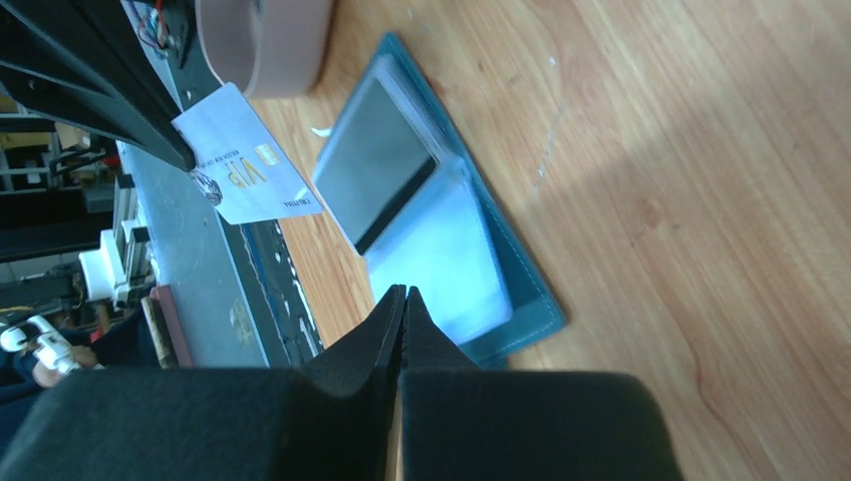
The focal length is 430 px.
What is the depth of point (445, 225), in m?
0.193
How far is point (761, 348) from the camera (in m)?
0.123
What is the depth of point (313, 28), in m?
0.237
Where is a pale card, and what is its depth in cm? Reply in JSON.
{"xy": [246, 177], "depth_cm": 17.8}
